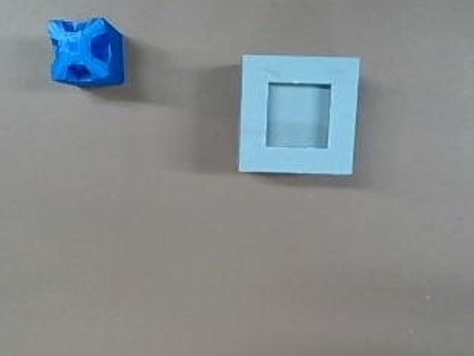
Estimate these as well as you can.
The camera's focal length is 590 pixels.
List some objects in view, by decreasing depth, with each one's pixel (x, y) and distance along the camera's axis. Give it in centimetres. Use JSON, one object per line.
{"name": "light blue square block", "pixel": [298, 114], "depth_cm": 47.3}
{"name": "blue plastic cube", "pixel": [89, 52], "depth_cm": 45.1}

